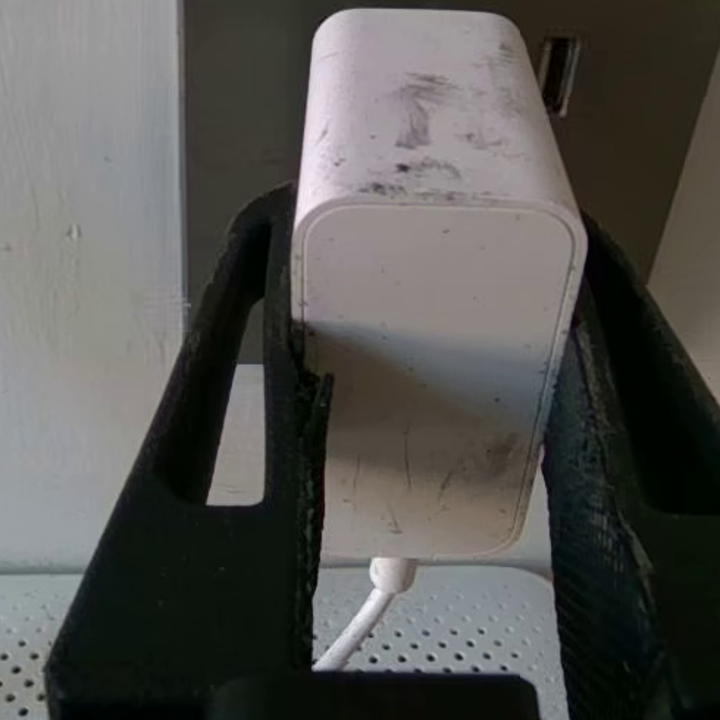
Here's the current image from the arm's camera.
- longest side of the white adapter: 71 millimeters.
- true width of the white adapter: 30 millimeters.
